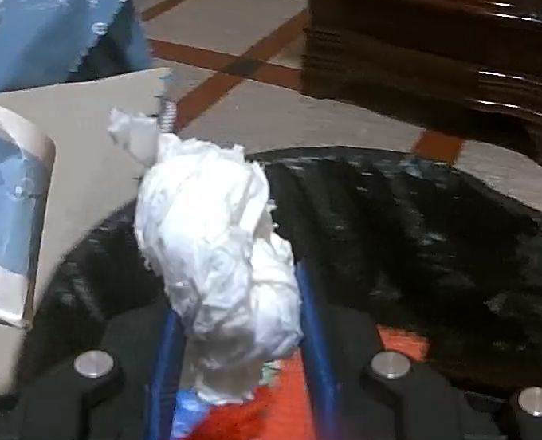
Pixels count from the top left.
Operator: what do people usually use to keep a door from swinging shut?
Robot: a doorstop
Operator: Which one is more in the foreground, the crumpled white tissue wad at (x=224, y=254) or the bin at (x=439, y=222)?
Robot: the crumpled white tissue wad
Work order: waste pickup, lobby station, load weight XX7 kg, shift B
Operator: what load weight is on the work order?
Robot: XX7 kg
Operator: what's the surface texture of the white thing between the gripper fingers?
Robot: crumpled and wrinkled
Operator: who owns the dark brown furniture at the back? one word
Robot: can't tell, the photo doesn't show ownership
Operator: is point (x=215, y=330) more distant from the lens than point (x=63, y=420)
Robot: yes
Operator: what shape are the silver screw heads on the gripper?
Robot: round
